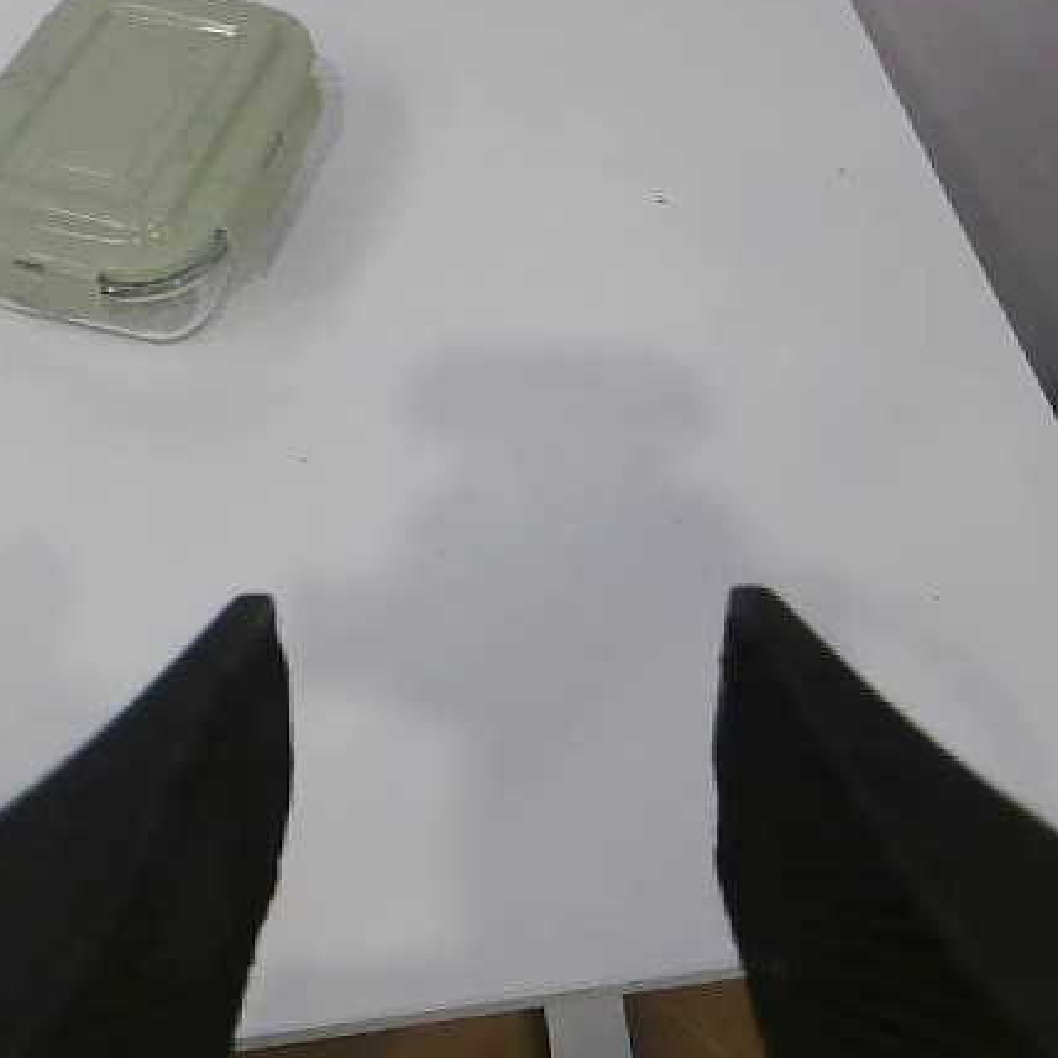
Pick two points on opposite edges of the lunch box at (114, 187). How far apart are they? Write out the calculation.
True size ≈ 14.1 cm
Edges: (18, 307), (262, 5)
Size in the image = √((262 − 18)² + (307 − 5)²) = 388 px
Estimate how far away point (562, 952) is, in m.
0.311
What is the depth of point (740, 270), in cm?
45.6
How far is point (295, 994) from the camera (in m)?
0.303
